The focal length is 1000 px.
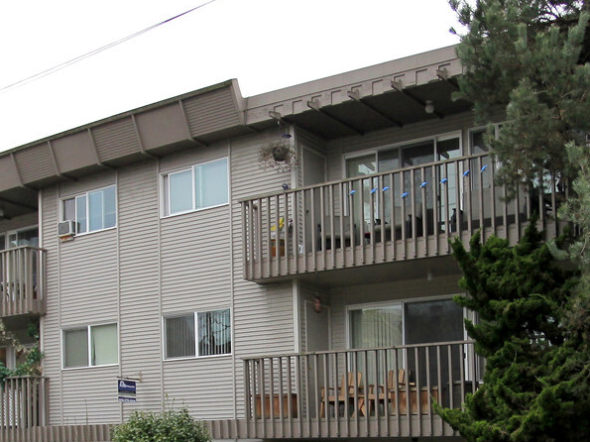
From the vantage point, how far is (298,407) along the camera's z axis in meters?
16.3

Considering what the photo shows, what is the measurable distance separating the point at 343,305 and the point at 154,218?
4.52 metres

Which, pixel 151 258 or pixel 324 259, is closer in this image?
pixel 324 259

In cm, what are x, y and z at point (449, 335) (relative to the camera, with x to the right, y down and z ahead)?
(249, 185, 1626)

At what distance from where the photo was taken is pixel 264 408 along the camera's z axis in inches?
658

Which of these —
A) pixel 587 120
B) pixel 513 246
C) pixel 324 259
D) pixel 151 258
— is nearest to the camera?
pixel 587 120

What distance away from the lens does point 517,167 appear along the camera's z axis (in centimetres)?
1247

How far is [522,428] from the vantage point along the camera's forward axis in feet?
38.5

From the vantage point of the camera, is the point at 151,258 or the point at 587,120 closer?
the point at 587,120

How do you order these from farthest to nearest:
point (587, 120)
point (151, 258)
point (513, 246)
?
point (151, 258) → point (513, 246) → point (587, 120)

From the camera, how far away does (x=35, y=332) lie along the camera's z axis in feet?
71.6

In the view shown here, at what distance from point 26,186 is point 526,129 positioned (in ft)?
43.7

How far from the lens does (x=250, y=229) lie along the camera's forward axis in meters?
17.6

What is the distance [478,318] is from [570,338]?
2861mm

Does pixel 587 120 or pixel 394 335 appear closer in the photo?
pixel 587 120

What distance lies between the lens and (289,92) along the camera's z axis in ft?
57.9

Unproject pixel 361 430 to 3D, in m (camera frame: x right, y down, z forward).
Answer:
(1.02, 3.22, 15.38)

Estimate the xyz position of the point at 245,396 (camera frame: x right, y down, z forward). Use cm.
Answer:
(-85, 300, 1701)

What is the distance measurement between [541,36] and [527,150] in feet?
4.35

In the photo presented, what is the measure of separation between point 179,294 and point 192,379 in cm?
164

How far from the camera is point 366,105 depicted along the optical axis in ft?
55.3

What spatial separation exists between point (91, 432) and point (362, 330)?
6.18 meters

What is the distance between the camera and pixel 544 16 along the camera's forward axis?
12.6 m
